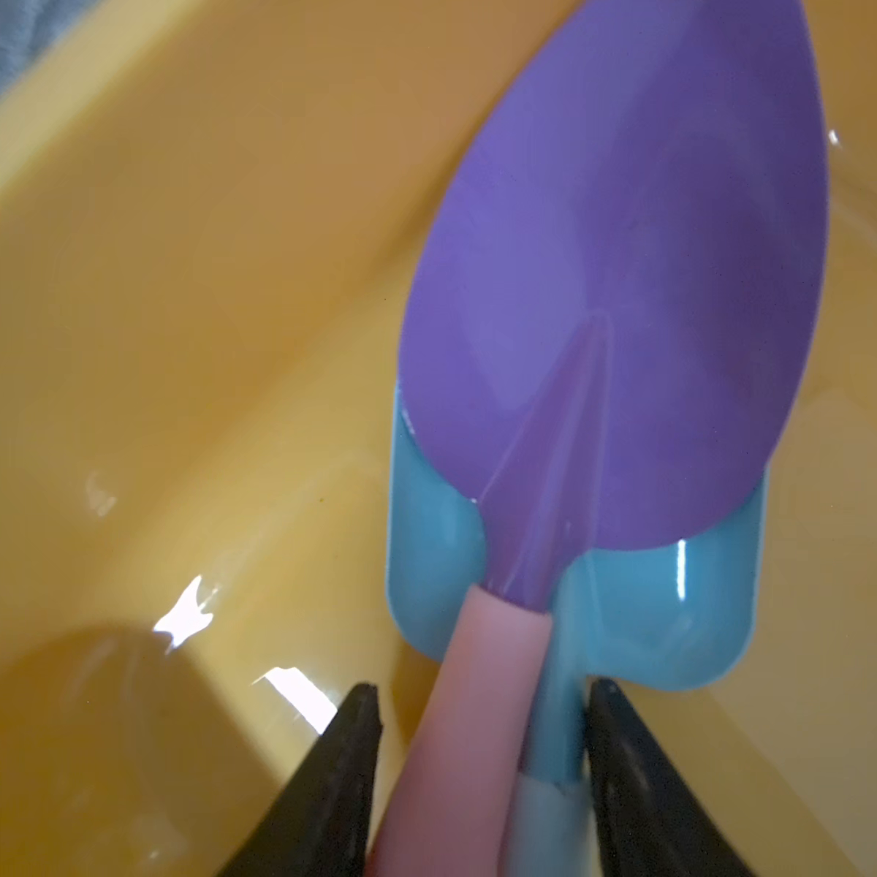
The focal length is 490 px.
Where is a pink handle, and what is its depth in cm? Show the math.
Position in the image: (445, 817)
Endpoints: (417, 729), (516, 764)
Apparent size = √((516 − 417)² + (764 − 729)²) = 105 px
Physical size ≈ 1.6 cm
Distance from the camera = focal length × physical size ÷ apparent size = 490 × 1.6 ÷ 105 = 7.5 cm
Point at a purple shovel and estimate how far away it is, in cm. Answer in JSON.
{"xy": [611, 315], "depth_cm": 9.1}
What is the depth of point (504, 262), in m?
0.089
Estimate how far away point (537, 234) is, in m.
0.088
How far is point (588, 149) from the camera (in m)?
0.085
